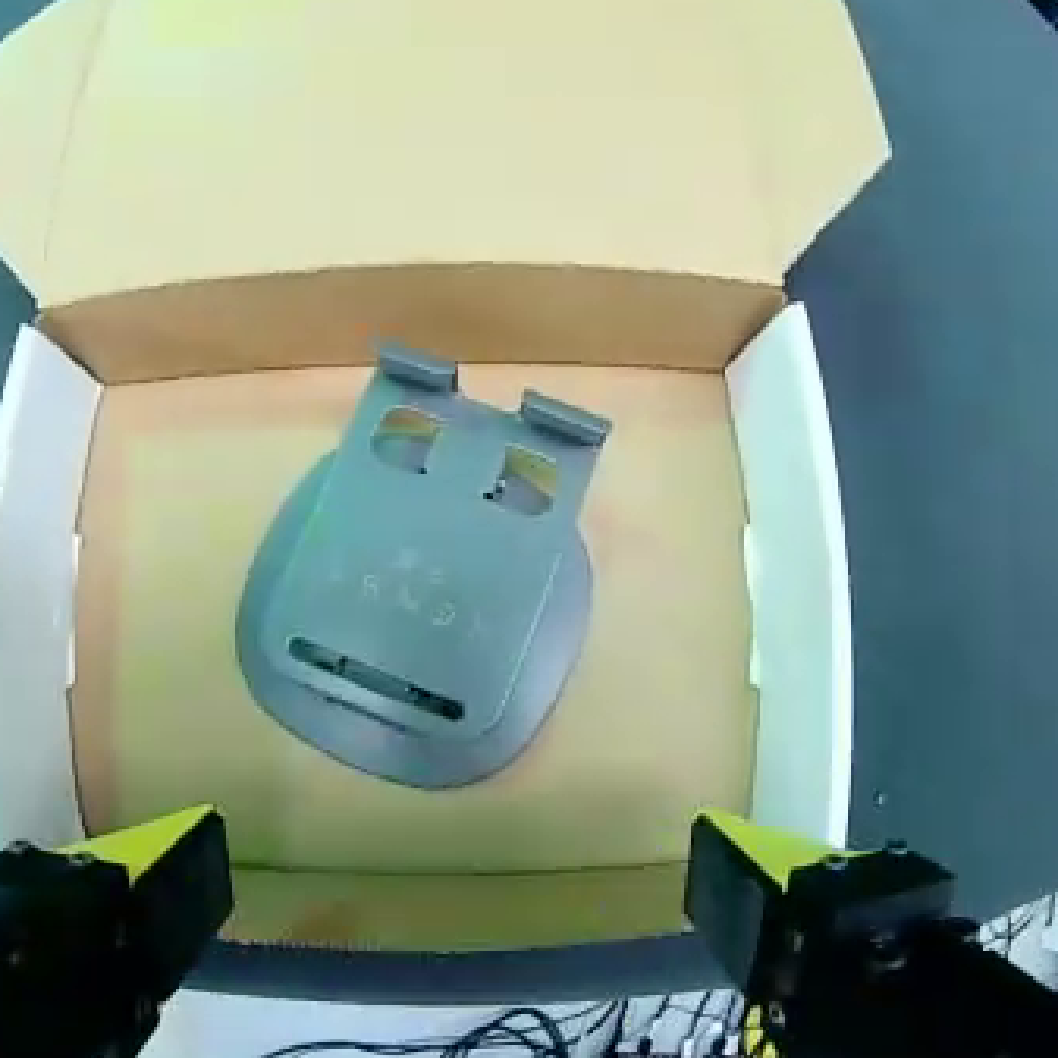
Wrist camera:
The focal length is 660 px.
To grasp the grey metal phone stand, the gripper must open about 8cm.
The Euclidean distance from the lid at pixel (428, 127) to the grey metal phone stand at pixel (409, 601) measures 11cm.
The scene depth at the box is 14cm.
